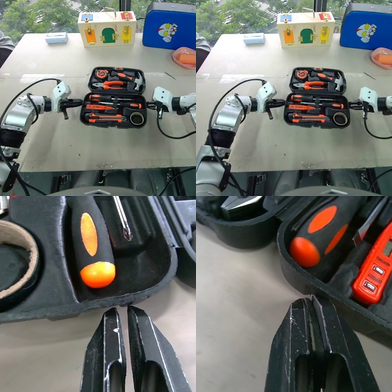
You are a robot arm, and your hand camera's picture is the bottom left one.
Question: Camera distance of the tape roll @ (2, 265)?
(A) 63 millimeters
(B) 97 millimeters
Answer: B

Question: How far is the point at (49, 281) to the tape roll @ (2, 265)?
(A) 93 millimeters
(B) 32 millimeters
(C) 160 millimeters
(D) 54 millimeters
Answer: B

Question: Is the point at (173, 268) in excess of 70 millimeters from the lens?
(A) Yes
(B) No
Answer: A

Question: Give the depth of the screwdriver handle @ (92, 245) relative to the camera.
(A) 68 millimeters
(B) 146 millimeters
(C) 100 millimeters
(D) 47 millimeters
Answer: C

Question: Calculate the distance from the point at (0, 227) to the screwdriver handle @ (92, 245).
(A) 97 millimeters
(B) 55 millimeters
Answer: B

